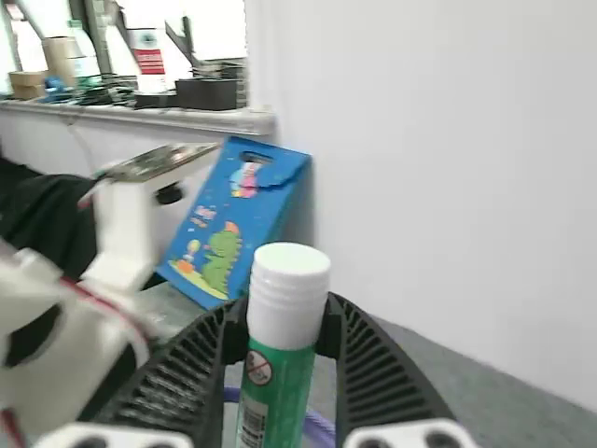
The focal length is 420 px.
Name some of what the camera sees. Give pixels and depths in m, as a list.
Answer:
- white-capped green glue stick (279, 346): 0.115 m

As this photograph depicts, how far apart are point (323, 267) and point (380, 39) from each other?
462 millimetres

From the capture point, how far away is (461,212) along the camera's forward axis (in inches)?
19.40

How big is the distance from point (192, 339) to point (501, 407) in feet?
1.393

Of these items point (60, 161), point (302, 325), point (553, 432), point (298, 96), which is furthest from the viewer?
point (60, 161)

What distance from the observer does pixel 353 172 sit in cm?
58.3

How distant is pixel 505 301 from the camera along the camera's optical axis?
486 millimetres

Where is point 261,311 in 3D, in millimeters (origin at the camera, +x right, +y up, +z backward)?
(-13, -24, -114)

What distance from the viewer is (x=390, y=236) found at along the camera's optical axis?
0.571 metres

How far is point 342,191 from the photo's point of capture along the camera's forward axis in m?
0.606

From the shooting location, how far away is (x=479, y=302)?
1.665ft

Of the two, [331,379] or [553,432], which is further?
[331,379]

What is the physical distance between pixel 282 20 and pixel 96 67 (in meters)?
1.791

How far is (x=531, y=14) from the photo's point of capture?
1.290ft

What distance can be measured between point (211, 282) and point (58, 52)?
1.872 m

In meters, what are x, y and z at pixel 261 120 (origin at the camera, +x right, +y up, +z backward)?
(-0.072, 0.161, -0.653)

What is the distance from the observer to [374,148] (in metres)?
0.550

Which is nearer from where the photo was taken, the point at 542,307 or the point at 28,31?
the point at 542,307
